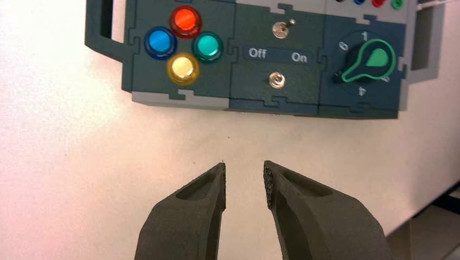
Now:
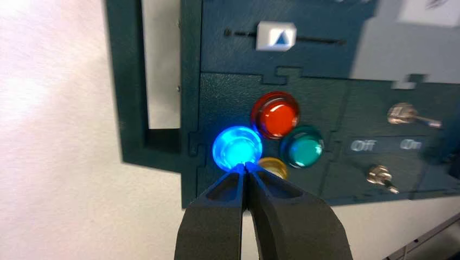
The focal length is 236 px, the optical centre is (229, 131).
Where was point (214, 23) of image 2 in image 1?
out of view
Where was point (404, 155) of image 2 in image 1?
[296, 67]
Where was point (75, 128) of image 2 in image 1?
[68, 69]
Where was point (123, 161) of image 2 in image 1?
[86, 43]
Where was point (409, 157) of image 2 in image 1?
[301, 69]
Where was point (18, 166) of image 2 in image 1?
[23, 95]
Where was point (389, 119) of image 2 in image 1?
[274, 34]
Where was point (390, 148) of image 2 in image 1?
[281, 59]
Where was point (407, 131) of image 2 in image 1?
[292, 46]
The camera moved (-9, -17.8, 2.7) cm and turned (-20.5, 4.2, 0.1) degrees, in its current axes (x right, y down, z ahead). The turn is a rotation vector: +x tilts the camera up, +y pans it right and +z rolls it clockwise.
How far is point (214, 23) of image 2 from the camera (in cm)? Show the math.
In image 1: out of view, so can't triangulate
Depth ~ 12.5 cm
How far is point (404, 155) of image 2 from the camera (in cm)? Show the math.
In image 1: (296, 67)
Lens distortion: small
Without the rotation = (296, 67) rotated by (20.5, -4.2, -0.1) degrees = (288, -36)
Shift in y = -36 - 155 = -191 px
Pixels from centre = -36 - 131 = -167 px
Depth = (focal length * move down - pixels from centre * move ahead) / shift = (236 * (-17.8) - (-167) * 2.7) / (-191) = (-4200.8 - (-450.9)) / (-191) = -3749.9 / (-191) = 19.6 cm
